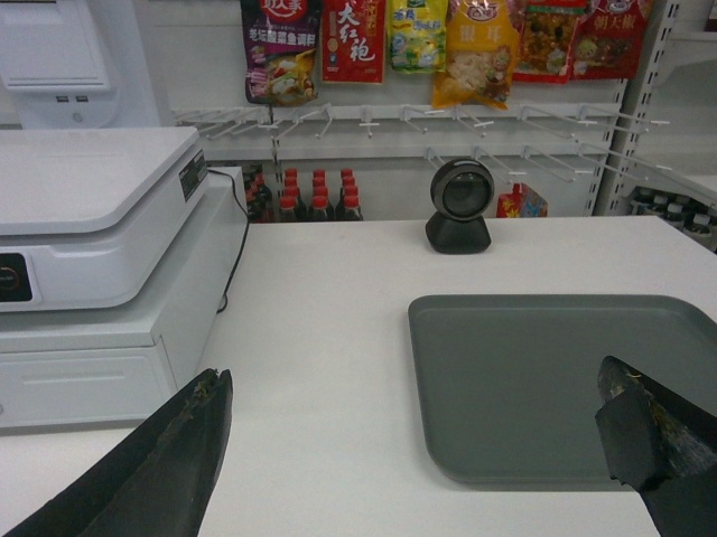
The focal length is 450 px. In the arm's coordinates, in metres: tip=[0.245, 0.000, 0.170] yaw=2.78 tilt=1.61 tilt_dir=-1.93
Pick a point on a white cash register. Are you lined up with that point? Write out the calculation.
White cash register: at (91, 224)
Going straight down, the gripper lands: below the picture
Error right in the picture: about -0.198 m
Error up in the picture: about 0.210 m
Picture right, in the arm's axes = (cos(yaw), sin(yaw)) = (cos(2.78), sin(2.78)) = (-0.935, 0.354)
Picture up, in the arm's axes = (-sin(yaw), cos(yaw)) = (-0.354, -0.935)
Move = error right * picture right + error up * picture up = -0.198 * (-0.935, 0.354) + 0.210 * (-0.354, -0.935) = (0.111, -0.266) m
New position = tip + move = (0.245, 0.000) + (0.111, -0.266) = (0.356, -0.266) m
Distance to move = sqrt(0.111^2 + (-0.266)^2) = 0.288 m
Lined up (within 0.02 m)? 0.288 >= 0.02, so no
